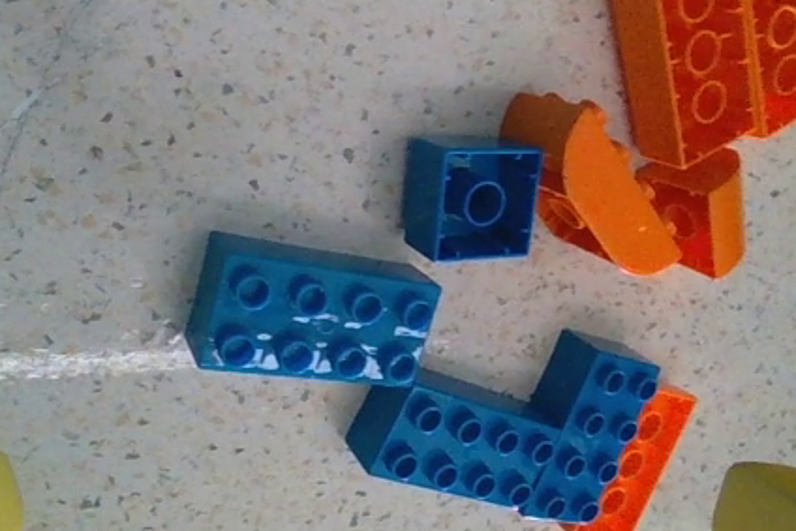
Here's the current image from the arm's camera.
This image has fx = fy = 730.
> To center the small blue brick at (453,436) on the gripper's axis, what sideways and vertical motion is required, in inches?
Right by 1.1 inches / down by 3.3 inches
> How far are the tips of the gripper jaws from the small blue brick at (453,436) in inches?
Around 5.4 inches
